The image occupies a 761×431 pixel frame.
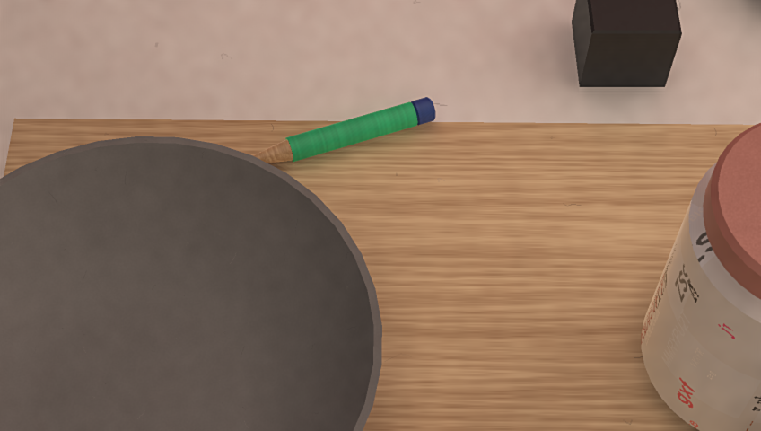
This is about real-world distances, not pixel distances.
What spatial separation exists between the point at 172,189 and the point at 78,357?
0.07 m

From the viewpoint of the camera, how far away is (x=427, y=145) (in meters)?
0.56

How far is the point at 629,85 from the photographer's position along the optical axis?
1.904 ft

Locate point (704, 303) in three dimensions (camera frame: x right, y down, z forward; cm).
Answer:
(10.7, 2.9, 43.2)

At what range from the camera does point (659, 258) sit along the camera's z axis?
534mm

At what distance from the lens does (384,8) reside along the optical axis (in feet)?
1.99

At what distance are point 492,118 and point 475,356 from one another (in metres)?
0.12

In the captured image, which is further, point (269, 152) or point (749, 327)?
point (269, 152)

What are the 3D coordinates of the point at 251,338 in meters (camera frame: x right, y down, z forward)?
(-0.050, 0.048, 0.506)

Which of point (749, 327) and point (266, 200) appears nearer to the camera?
point (749, 327)

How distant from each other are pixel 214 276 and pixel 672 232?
0.621 ft

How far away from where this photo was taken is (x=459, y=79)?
583mm

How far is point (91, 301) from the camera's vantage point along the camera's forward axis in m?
0.51

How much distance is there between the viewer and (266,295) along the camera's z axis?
51.1cm

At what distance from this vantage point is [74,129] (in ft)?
1.85

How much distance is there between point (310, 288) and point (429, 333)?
0.05 metres

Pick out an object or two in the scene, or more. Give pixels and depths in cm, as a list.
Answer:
- pen (351, 131): 55.4 cm
